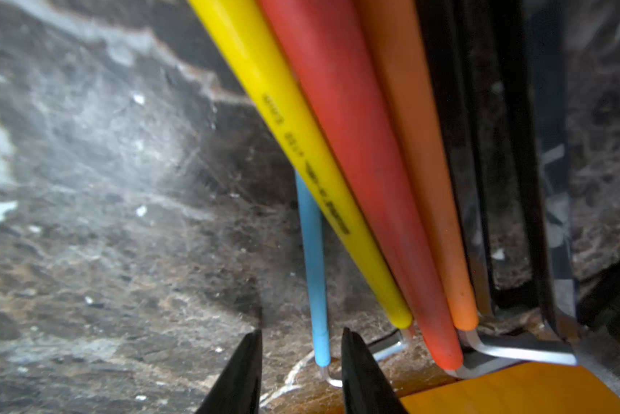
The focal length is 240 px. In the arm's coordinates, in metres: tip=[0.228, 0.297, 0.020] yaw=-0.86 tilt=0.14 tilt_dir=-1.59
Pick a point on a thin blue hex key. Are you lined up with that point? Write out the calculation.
Thin blue hex key: at (315, 280)
Going straight down, the gripper lands at: (298, 321)
Error right in the image: about 0.006 m
Error up in the image: about 0.025 m
Image right, in the arm's axes = (cos(yaw), sin(yaw)) = (cos(-0.86), sin(-0.86)) = (0.652, -0.758)
Image up, in the arm's axes = (-sin(yaw), cos(yaw)) = (0.758, 0.652)
Move = error right * image right + error up * image up = 0.006 * (0.652, -0.758) + 0.025 * (0.758, 0.652) = (0.023, 0.012) m
New position = tip + move = (0.228, 0.297) + (0.023, 0.012) = (0.251, 0.309) m
Length of the move = sqrt(0.023^2 + 0.012^2) = 0.026 m
Lined up (within 0.02 m)? 0.026 >= 0.02, so no
